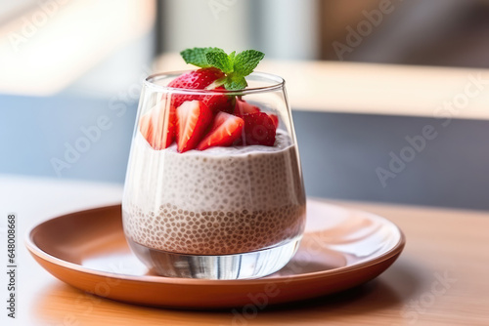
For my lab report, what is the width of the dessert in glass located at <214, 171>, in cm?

8.3 cm

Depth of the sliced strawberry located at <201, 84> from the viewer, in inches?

22.5 in

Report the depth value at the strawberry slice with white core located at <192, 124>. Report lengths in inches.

21.6 in

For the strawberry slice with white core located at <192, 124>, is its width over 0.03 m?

No

